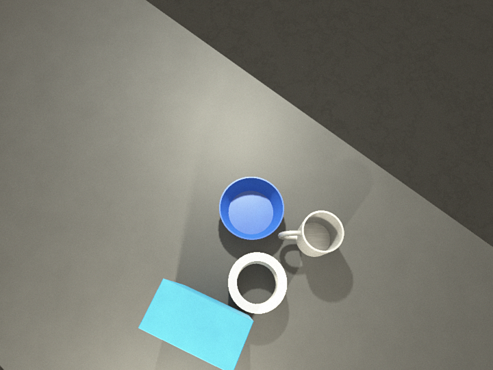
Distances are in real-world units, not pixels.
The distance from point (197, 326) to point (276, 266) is 0.222 m.
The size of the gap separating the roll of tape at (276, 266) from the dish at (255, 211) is 0.025 m.
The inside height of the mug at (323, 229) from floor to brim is 0.077 m.
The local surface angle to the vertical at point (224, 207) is 21 deg.
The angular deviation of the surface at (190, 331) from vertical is 90 deg.
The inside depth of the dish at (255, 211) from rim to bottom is 0.039 m.
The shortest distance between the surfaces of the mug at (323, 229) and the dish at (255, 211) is 0.010 m.
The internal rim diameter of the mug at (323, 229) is 0.070 m.
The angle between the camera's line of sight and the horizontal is 71 deg.
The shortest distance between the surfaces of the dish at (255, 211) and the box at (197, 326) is 0.121 m.
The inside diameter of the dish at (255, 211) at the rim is 0.123 m.
